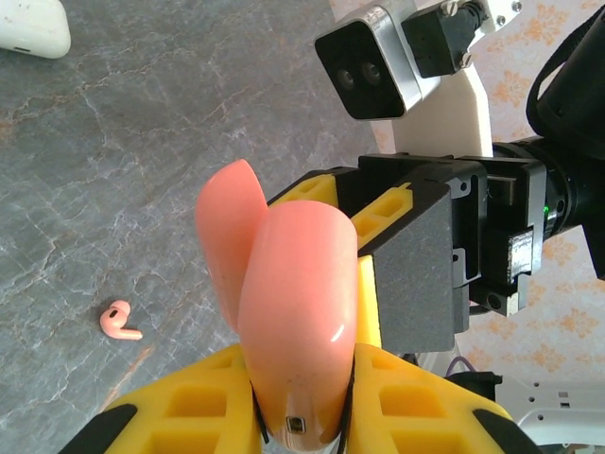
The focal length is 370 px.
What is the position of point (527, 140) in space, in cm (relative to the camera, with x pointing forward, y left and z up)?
(19.5, -12.1, 4.6)

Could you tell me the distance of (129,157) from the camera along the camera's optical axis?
284mm

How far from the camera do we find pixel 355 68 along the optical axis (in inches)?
5.88

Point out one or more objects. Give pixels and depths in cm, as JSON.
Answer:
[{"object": "coral-pink charging case", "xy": [295, 312], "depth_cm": 5.6}, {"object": "white case", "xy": [33, 26], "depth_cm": 22.8}]

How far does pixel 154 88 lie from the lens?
0.32m

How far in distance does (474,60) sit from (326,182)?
22.77 inches

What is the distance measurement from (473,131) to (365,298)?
0.280ft

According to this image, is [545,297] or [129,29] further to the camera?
[545,297]

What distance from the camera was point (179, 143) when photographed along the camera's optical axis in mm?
324

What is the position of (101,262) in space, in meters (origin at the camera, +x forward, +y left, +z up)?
(0.251, 0.133, -0.023)

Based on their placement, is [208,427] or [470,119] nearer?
[208,427]

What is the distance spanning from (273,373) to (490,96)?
68.6 cm

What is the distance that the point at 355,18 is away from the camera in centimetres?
13.4

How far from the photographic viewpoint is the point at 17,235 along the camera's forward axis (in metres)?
0.22

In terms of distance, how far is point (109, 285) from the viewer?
252 mm

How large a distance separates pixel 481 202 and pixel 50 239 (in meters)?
0.24

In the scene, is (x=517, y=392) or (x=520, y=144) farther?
(x=517, y=392)

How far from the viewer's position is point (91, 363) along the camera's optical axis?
233mm
